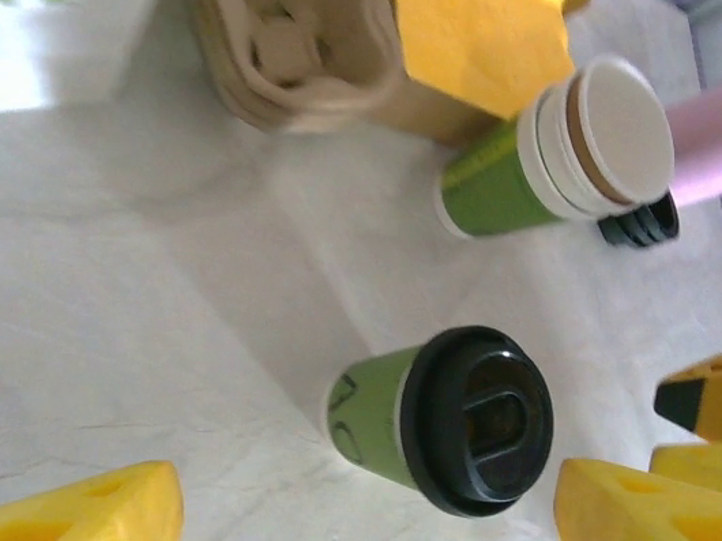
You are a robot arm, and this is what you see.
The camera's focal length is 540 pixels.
Along the viewing direction, how far away is point (620, 462)?
about 47.3 cm
Depth of point (508, 295) from the viewer?
about 43.5 cm
Point (361, 86) or point (0, 318): which one is nearer the camera?
point (0, 318)
What's the z-distance of point (55, 457) from the camera?
about 24.8 cm
Estimate how far from the lens point (209, 513) is.
about 28.0 cm
Give me the range from the camera to point (560, 90).
about 30.5 cm
Find the real distance, not the image one, between point (361, 86) and point (508, 295).
about 21.5 cm
